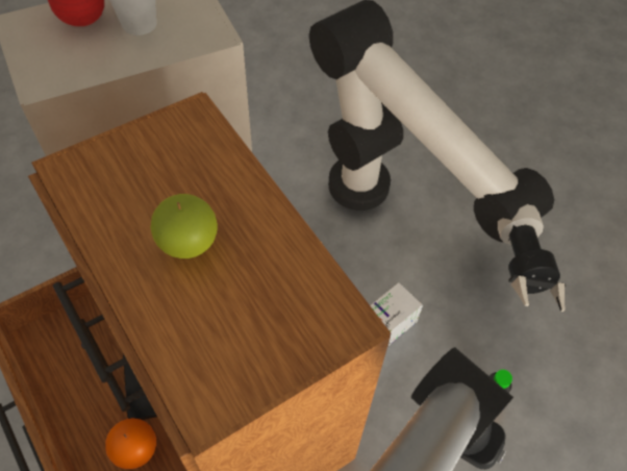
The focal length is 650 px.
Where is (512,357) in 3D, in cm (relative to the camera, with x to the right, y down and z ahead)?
(39.1, 24.0, 126.2)

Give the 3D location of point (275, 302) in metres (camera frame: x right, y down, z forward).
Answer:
(-0.043, 0.076, 0.739)

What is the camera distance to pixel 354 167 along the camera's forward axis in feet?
4.36

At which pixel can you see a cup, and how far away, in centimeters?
(135, 4), 99.4 centimeters

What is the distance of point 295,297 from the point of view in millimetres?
744

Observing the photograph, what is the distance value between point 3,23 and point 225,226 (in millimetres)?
564

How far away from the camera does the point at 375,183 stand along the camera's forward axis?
4.726 feet

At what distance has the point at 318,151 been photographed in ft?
5.06

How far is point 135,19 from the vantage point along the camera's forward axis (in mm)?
1018

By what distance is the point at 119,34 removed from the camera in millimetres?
1048

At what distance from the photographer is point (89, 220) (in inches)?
31.33

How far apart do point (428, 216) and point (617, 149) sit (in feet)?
1.72

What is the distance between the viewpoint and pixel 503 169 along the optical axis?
124.2cm
